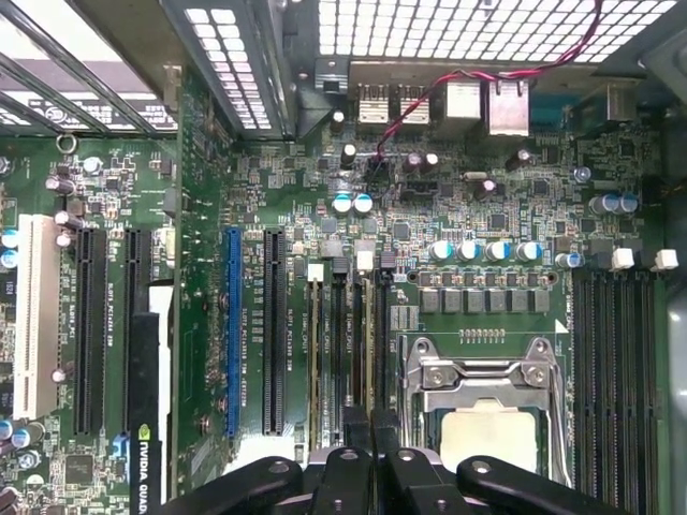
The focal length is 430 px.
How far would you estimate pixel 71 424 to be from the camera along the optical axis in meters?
0.189

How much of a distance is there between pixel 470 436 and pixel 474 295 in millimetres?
63

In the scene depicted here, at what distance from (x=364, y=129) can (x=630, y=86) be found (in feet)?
0.377

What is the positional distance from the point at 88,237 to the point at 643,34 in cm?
23.0

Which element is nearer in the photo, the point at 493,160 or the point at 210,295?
the point at 210,295

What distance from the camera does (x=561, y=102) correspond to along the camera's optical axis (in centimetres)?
19.3

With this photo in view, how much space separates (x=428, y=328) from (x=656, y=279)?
0.368 feet

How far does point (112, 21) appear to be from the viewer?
0.105m

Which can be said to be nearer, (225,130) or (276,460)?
(276,460)

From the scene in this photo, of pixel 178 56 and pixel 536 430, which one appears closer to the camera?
pixel 178 56

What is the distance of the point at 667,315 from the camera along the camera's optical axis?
203mm

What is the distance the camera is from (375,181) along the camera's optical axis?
0.651 ft

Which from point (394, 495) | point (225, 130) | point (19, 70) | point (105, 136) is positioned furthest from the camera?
point (105, 136)

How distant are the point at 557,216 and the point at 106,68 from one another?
19.4cm

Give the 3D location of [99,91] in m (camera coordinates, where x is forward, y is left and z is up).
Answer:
(0.150, 0.086, 0.061)

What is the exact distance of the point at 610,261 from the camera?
18.3 cm

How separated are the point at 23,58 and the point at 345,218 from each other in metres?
0.128

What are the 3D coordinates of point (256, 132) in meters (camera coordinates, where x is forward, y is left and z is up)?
(0.188, 0.038, 0.058)

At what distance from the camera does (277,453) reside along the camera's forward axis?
0.191m

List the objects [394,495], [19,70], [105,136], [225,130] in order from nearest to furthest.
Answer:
[394,495] < [19,70] < [225,130] < [105,136]

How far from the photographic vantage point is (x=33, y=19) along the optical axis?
0.110 m

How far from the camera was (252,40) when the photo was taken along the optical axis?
115 millimetres

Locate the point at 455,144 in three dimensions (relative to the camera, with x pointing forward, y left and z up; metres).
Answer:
(0.201, -0.054, 0.057)
